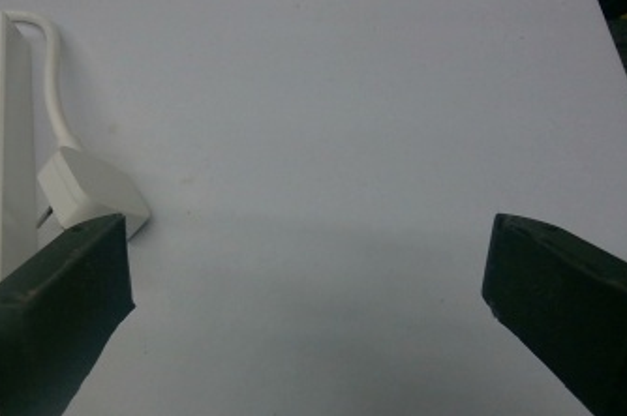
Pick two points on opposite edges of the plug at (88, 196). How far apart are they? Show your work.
Actual size: about 4.3 cm
Endpoints: (40, 174), (144, 222)
Apparent size = sqrt((144 - 40)^2 + (222 - 174)^2) = 115 px
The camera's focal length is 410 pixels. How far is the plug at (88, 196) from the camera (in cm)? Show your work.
Depth = focal length * actual size / apparent size = 410 * 4.3 / 115 = 15.3 cm
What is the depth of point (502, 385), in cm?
12.9
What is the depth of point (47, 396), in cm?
6.6
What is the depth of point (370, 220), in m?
0.166
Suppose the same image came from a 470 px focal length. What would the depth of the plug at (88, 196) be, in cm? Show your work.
Depth = focal length * actual size / apparent size = 470 * 4.3 / 115 = 17.6 cm
